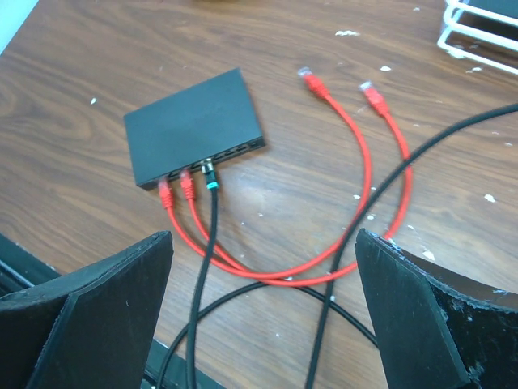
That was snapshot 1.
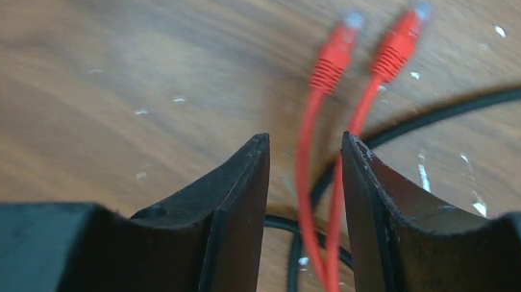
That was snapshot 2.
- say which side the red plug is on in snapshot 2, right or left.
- Right.
